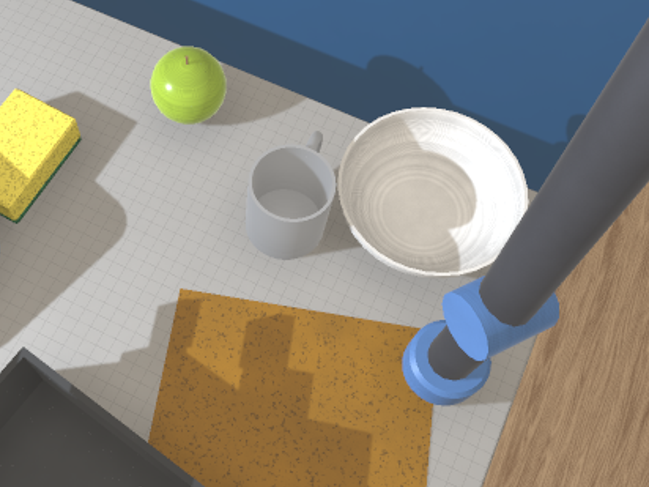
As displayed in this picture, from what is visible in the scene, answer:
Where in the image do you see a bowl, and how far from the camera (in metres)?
(430, 193), 0.763 metres

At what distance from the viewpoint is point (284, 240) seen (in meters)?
0.681

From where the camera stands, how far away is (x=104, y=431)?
24.74 inches

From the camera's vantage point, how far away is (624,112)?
348 millimetres

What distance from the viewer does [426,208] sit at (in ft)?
2.478

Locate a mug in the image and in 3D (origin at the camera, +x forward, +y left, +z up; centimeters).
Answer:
[290, 196], at (74.3, 3.4, 4.5)

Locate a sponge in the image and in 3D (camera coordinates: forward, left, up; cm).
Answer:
[16, 155], at (69.1, 28.5, 8.2)

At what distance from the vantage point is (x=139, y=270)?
0.697 m

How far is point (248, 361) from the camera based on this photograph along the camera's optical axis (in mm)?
674

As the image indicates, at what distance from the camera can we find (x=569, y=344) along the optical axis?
1.729 m

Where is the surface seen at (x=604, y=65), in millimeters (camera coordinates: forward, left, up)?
(804, -266, 170)

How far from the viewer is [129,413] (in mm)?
641
